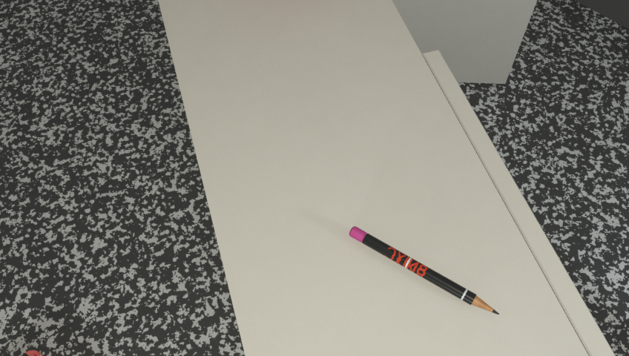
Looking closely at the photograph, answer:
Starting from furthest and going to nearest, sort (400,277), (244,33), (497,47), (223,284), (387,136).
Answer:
(497,47), (223,284), (244,33), (387,136), (400,277)

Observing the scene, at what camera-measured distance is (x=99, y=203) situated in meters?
0.754

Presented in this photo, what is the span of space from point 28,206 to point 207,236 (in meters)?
0.228

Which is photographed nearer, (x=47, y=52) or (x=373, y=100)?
(x=373, y=100)

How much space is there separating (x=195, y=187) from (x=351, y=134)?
379 mm

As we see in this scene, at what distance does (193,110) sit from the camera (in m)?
0.445

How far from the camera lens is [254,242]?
0.386m

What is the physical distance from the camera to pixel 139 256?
71.4 cm

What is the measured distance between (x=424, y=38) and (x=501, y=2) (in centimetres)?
10.4

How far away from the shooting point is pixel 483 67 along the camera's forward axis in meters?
0.829

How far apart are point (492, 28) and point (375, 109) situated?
15.58 inches

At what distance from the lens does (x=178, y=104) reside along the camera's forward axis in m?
0.839

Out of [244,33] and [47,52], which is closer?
[244,33]

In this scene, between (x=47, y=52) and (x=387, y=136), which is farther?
(x=47, y=52)

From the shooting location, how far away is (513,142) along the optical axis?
0.802 meters

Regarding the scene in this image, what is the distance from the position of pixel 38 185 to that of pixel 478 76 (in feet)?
1.960

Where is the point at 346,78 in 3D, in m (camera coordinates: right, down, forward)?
(0.024, -0.075, 0.462)

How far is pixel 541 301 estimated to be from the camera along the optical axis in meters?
0.364

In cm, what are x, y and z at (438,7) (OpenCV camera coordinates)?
(15.2, -20.9, 74.5)

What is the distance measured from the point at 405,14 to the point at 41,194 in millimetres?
505

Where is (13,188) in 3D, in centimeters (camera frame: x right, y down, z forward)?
(-37.8, 1.3, 76.7)

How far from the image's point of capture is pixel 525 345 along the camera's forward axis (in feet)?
1.147

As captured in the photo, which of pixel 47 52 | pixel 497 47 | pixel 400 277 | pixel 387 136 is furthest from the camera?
pixel 47 52
